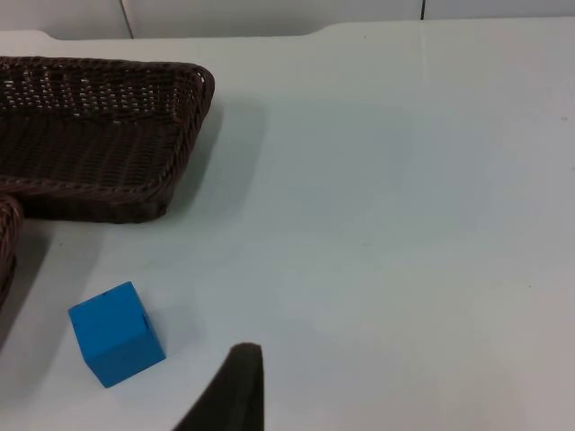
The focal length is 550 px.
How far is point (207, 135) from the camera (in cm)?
59.7
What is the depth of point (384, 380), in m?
0.41
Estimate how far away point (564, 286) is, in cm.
44.3
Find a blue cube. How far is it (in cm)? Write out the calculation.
Location: (116, 333)
Opposite edges: (96, 295), (133, 374)
Apparent size = √((133 - 96)² + (374 - 295)²) = 87 px
Physical size ≈ 6.6 cm
Distance from the camera = focal length × physical size / apparent size = 550 × 6.6 / 87 = 41.7 cm
